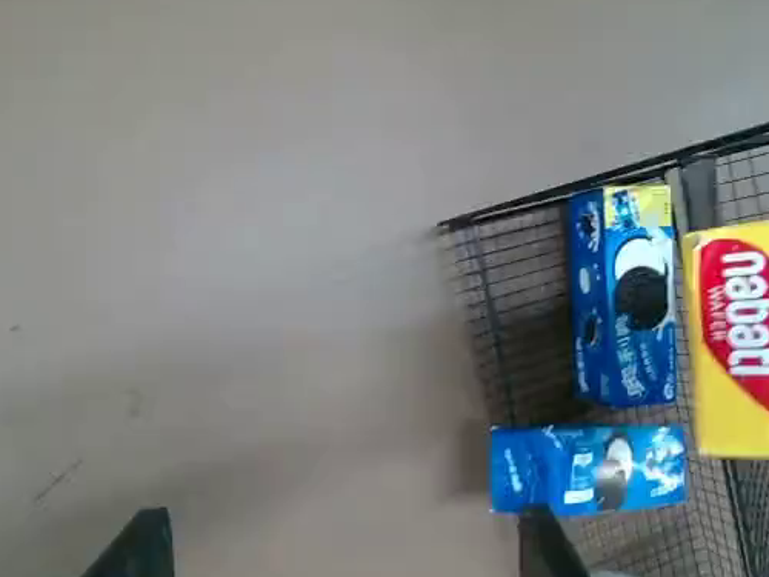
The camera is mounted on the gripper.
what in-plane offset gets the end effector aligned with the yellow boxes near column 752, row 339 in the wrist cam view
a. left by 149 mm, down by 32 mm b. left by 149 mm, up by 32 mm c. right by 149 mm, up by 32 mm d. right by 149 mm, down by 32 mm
c

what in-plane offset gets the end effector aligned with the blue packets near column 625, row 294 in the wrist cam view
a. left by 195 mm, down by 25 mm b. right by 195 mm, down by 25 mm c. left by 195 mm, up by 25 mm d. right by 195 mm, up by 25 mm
d

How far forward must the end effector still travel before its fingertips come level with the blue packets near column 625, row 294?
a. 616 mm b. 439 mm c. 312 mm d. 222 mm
c

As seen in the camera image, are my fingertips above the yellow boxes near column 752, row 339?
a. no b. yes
a

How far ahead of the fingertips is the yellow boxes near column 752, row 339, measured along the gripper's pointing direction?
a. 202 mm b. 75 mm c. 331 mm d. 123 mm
b

